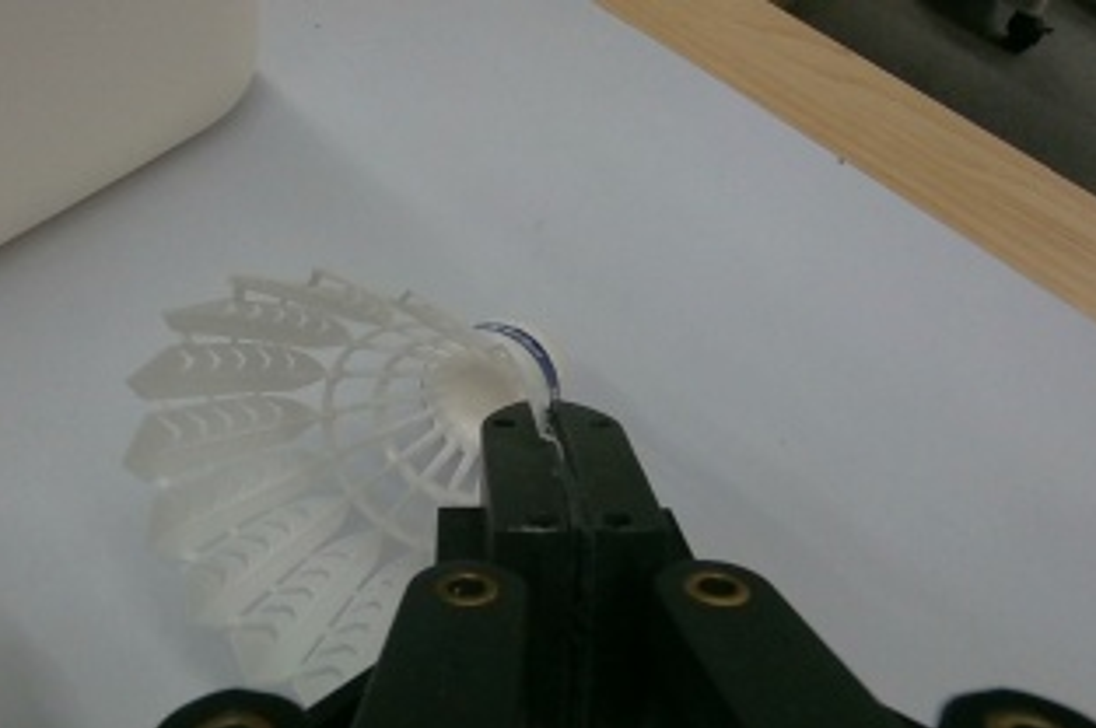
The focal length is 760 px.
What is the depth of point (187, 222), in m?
0.194
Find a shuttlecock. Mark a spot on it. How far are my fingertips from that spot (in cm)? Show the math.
Where the fingertips would meet: at (538, 463), depth ≈ 11.2 cm
Shuttlecock: at (327, 386), depth ≈ 15.9 cm
Ahead = object depth − fingertip depth = 15.9 − 11.2 = 4.7 cm
Right of the fingertips ≈ -4.0 cm
Down from the fingertips ≈ -1.3 cm
Total distance = √(ahead² + right² + down²) = √(4.7² + (-4.0)² + (-1.3)²) = 6.3 cm
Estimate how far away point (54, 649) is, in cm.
14.1
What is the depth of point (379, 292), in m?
0.190
